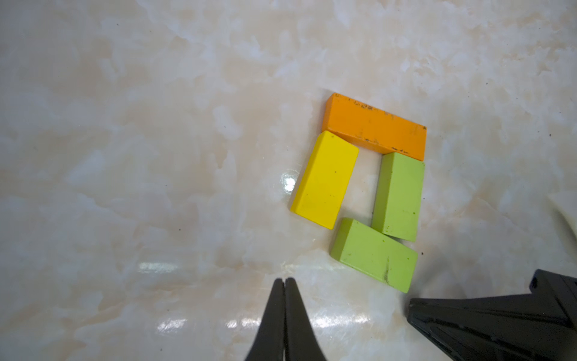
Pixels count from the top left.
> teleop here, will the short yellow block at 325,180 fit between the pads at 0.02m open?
no
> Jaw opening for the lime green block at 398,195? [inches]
1.3in
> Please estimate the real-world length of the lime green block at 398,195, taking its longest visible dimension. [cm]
5.9cm
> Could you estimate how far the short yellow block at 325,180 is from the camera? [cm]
14.1cm
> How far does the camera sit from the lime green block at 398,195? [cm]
15.3cm
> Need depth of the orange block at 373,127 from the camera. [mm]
155mm
